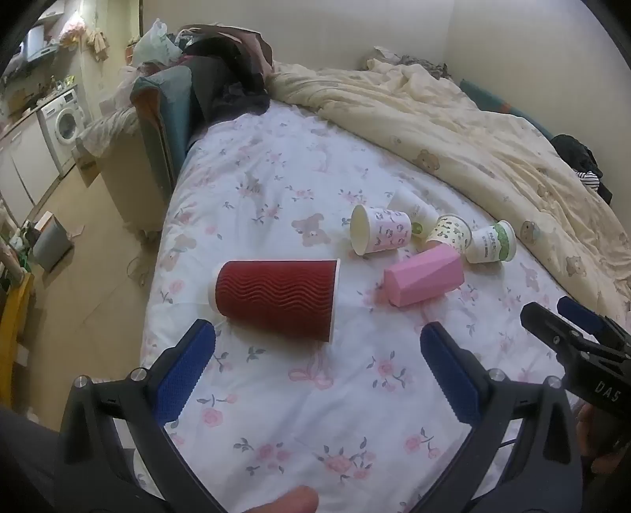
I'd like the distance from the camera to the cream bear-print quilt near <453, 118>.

70.2cm

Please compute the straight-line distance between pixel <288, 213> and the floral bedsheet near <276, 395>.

26.4cm

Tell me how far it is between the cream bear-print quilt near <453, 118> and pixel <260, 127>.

69.4cm

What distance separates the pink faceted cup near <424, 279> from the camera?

26.9cm

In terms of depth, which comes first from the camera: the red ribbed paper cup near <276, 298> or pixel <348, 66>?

the red ribbed paper cup near <276, 298>

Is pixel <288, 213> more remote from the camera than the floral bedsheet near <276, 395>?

yes

